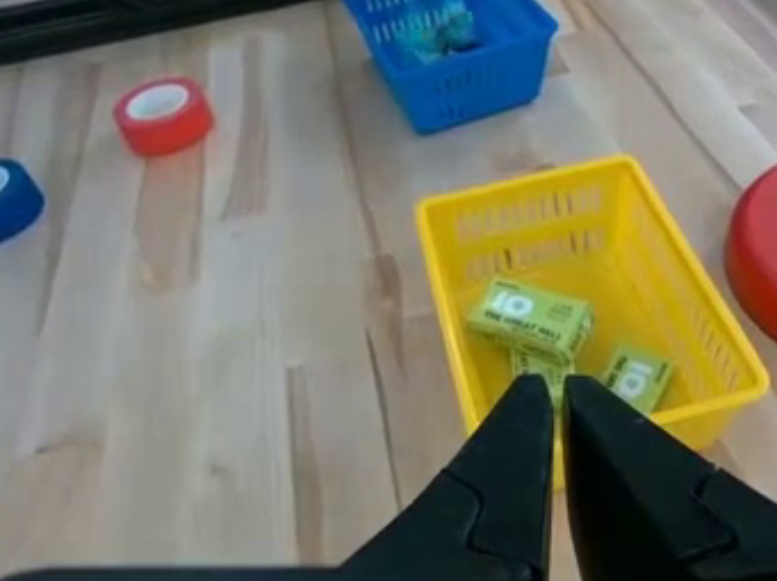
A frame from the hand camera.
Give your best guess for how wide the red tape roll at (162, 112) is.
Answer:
6 centimeters
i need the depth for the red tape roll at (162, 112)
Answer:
49 centimeters
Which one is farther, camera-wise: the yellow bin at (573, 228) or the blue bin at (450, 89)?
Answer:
the blue bin
